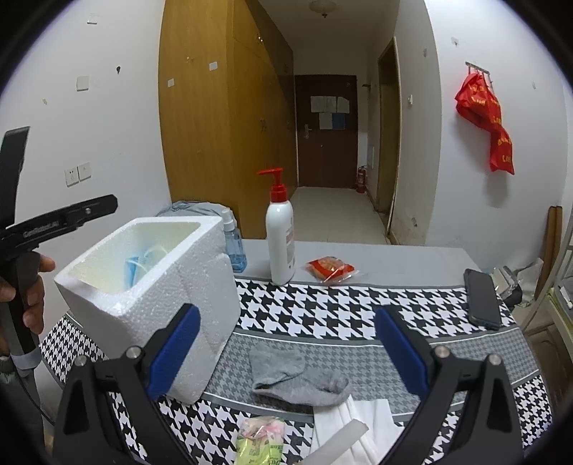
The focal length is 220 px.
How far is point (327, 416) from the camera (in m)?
0.175
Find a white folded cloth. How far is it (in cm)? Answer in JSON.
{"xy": [377, 422], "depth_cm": 16.0}
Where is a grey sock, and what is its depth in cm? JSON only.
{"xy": [297, 377], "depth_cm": 21.4}
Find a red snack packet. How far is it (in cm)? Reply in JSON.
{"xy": [331, 269], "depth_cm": 38.7}
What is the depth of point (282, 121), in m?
2.495
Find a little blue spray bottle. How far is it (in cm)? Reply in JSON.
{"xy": [234, 246], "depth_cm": 41.5}
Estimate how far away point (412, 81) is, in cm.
109.7
